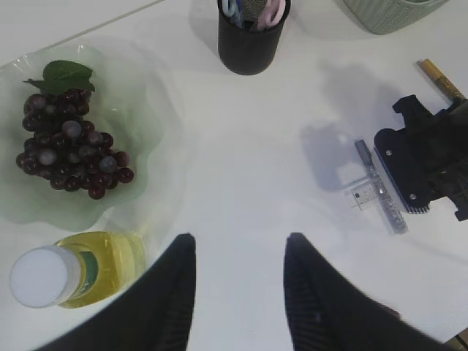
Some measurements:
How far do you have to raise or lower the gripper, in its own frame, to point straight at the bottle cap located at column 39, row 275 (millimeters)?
down: 82

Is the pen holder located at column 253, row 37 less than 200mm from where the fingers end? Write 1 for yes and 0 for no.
0

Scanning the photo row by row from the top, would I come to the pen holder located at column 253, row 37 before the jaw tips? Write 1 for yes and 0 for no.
1

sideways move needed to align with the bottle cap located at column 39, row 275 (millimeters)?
left: 131

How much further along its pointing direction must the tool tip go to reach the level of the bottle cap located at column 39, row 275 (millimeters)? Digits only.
95

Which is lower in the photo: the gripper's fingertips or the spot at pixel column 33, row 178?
the gripper's fingertips

